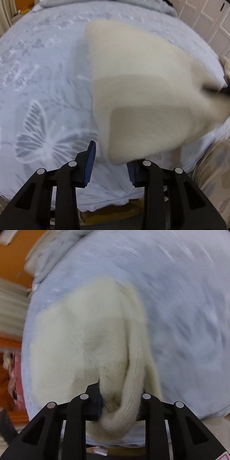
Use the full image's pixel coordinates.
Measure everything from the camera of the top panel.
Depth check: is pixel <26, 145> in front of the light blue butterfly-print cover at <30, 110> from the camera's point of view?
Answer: yes
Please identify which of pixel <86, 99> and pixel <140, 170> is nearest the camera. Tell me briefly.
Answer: Pixel <140, 170> is closest.
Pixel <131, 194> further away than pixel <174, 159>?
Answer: no
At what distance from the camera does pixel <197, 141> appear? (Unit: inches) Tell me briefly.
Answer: 7.0in.
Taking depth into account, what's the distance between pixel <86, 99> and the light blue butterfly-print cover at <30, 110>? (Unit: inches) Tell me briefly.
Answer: Best guess: 4.2in.
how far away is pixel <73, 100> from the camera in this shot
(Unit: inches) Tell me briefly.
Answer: 6.6in, roughly.
